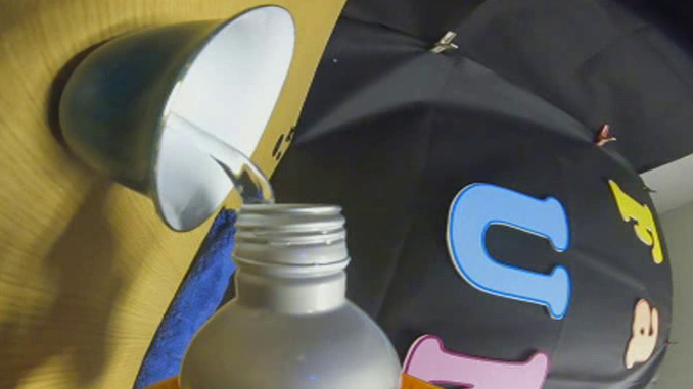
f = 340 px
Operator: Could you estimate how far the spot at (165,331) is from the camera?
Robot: 24.9 cm.
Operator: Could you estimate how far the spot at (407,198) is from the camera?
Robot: 63.7 cm.
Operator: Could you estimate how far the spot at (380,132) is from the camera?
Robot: 65.8 cm.
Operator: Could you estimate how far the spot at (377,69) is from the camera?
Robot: 65.0 cm.
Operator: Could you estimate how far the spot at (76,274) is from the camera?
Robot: 10.9 cm.
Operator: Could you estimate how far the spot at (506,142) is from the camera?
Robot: 63.1 cm.
